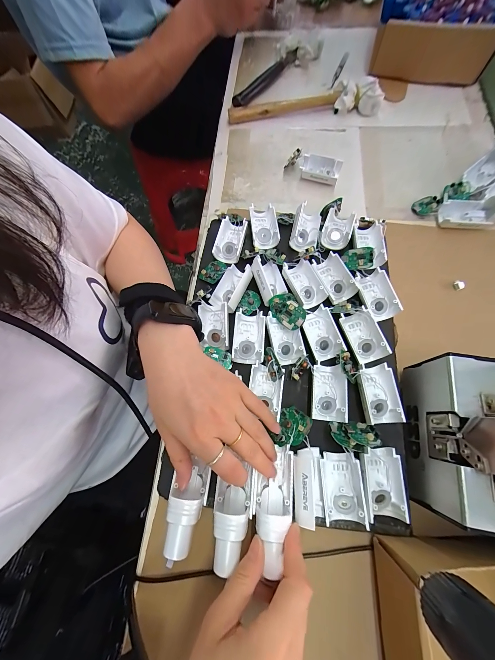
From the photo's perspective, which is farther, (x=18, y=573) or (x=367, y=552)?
(x=18, y=573)

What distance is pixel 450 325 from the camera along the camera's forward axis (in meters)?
0.319

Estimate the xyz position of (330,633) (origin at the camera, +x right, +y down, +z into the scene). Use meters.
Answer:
(0.072, 0.263, 0.215)

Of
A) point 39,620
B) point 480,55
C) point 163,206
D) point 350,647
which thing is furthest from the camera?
point 163,206

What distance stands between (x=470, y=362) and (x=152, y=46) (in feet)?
2.572

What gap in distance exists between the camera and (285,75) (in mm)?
473

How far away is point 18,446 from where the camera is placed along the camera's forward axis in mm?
186

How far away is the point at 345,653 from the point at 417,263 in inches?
16.10

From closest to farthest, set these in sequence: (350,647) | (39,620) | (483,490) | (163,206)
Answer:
(483,490) < (350,647) < (39,620) < (163,206)

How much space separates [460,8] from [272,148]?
1.196 feet

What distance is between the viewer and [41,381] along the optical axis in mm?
194

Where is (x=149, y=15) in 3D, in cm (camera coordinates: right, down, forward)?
(-21.5, -69.3, 54.6)

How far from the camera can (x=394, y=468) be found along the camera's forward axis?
0.229 meters

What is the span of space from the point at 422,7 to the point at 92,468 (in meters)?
0.888

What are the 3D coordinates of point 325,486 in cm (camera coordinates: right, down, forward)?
(7.3, 14.5, 23.0)

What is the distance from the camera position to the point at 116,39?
1.798ft

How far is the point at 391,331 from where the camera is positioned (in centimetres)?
29.6

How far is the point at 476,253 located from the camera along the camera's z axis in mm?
319

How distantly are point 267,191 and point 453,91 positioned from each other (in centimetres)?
38.4

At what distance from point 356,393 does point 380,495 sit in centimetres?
9.0

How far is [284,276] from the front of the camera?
11.75 inches

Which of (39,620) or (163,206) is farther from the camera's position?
(163,206)

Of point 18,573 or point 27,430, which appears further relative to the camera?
point 18,573
